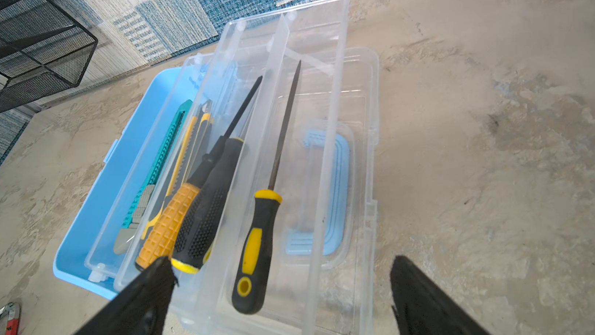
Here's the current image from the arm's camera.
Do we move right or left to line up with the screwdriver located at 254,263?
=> Left.
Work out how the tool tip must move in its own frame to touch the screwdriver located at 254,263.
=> 13 mm to the left, 31 mm down, 28 mm forward.
